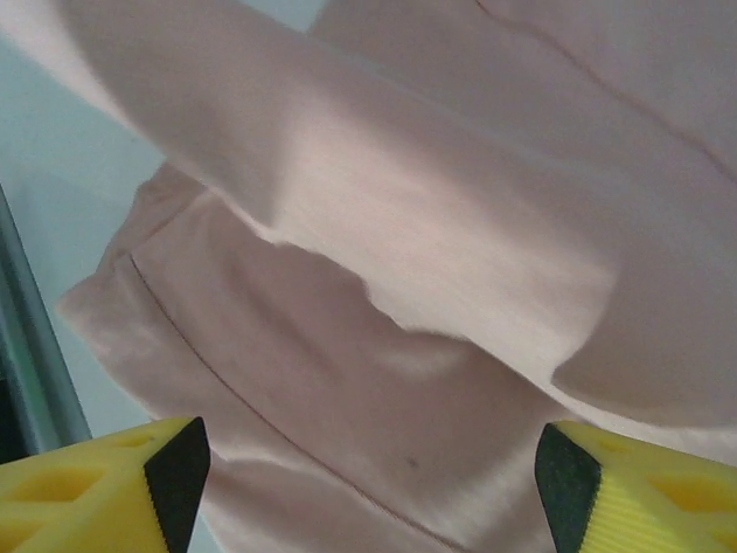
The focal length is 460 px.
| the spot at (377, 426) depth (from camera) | 6 inches |
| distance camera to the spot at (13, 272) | 11 inches |
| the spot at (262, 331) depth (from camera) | 7 inches |
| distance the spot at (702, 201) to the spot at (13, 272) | 13 inches |
